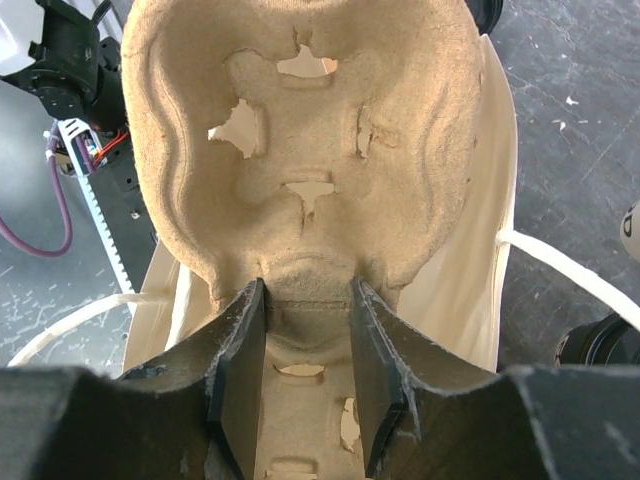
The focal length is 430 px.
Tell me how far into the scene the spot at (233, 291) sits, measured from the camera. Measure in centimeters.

14.3

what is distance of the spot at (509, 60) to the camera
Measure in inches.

16.6

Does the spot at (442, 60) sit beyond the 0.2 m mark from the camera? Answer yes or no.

No.

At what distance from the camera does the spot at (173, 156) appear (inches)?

4.9

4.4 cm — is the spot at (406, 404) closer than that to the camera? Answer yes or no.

No.

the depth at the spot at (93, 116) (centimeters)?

44.9

